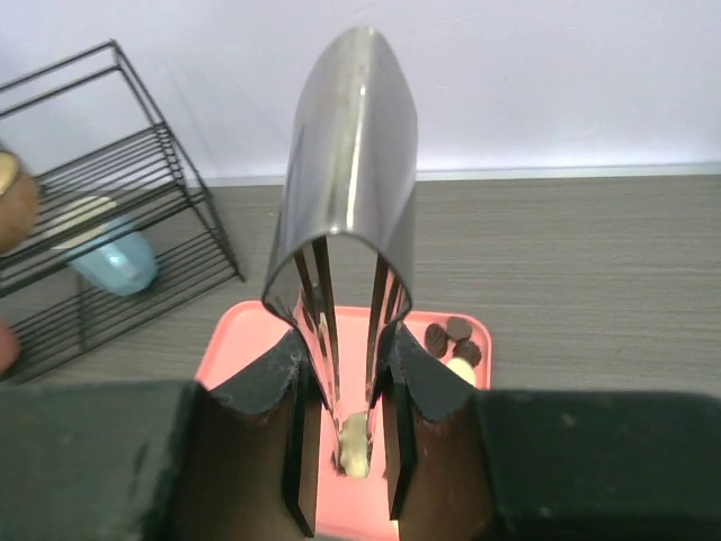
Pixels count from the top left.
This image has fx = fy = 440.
Please report the distance between the lens and the spot at (x=91, y=222). In cm, please. Leave out the unit. 48.1
Based on this photo, what's the distance between the spot at (x=23, y=32) and the spot at (x=91, y=222), in cm? Leave out the unit. 31.7
Is the spot at (x=214, y=115) less than 100 centimeters from the camera? (Y/N) Y
distance camera the spot at (x=141, y=156)
In cm, please. Leave out the unit. 71.2
Checking: how far is the spot at (x=669, y=339) from my camera right now, in cm? Leave out the unit. 41.5
How far away from the viewer does the spot at (x=624, y=131) sit, in cm? Leave out the unit. 53.9
Estimate the distance between the camera and the spot at (x=628, y=159). In cm, please. Leave out the unit. 56.7
